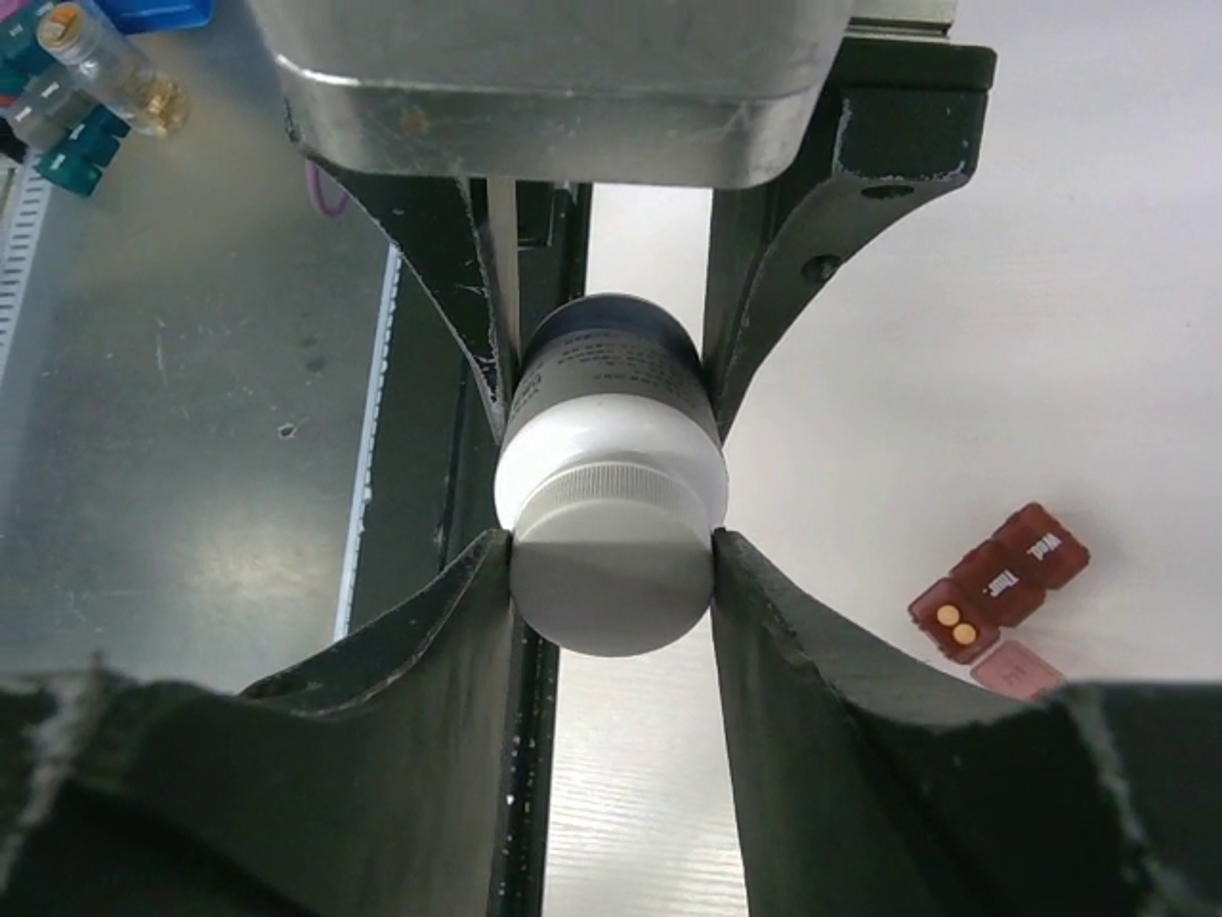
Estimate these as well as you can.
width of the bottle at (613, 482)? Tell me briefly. The bottle at (613, 482): about 1.9 inches.
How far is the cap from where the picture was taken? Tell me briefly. Depth: 5.4 inches.
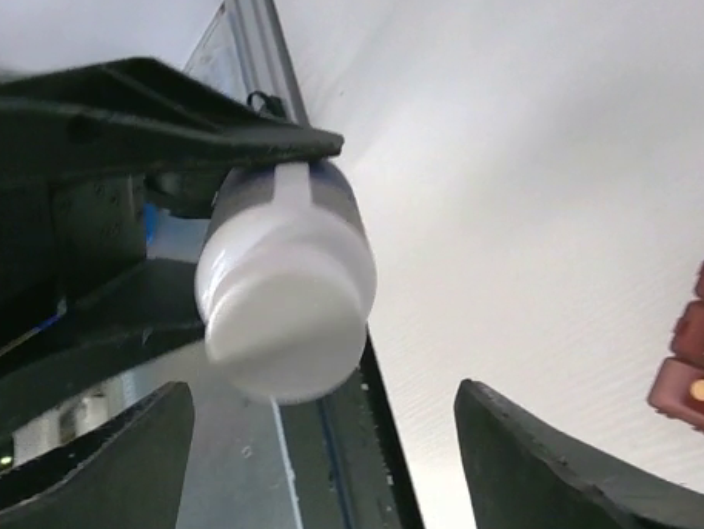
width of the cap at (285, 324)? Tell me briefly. The cap at (285, 324): about 1.5 inches.
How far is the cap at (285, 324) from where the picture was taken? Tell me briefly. Depth: 5.7 inches.
